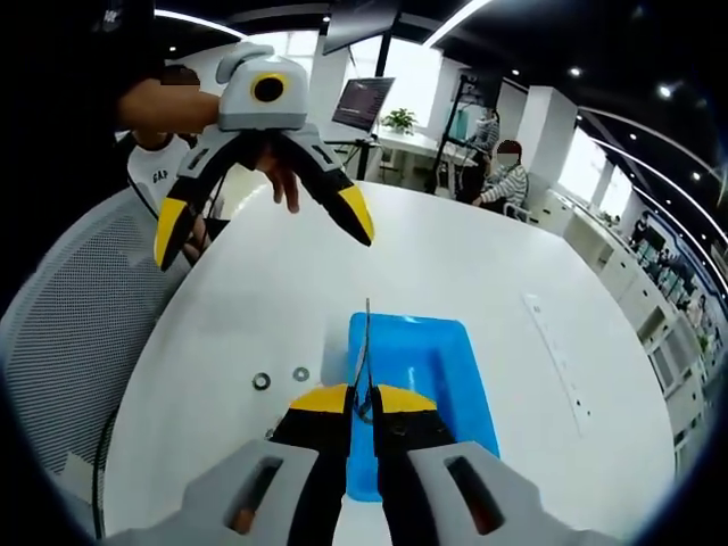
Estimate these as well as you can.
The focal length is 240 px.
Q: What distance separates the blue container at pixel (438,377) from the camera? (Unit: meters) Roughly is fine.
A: About 0.24 meters
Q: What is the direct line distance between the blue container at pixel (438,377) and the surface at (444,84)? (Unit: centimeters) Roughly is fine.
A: About 445 centimeters
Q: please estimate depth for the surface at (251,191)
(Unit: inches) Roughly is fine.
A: About 87 inches
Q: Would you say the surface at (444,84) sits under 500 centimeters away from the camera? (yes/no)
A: Yes
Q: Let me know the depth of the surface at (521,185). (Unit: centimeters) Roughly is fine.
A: About 160 centimeters
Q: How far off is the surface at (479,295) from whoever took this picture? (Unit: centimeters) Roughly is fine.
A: About 37 centimeters
